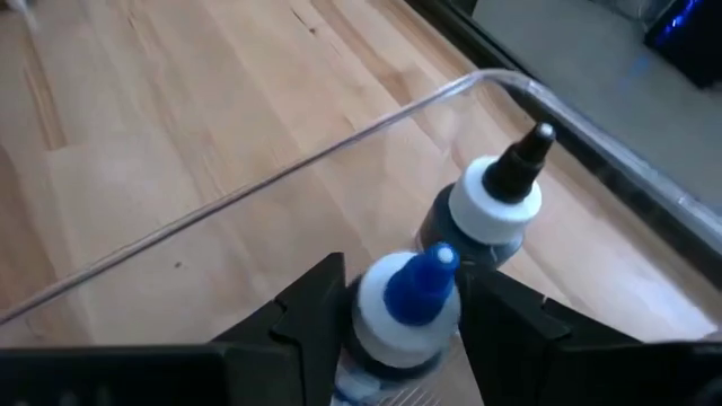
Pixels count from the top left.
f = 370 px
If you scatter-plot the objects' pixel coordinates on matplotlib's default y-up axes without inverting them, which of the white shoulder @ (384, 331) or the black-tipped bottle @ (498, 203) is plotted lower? The black-tipped bottle.
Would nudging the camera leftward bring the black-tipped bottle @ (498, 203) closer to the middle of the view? No.
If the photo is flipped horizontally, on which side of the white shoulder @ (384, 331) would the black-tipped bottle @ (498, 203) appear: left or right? Left.
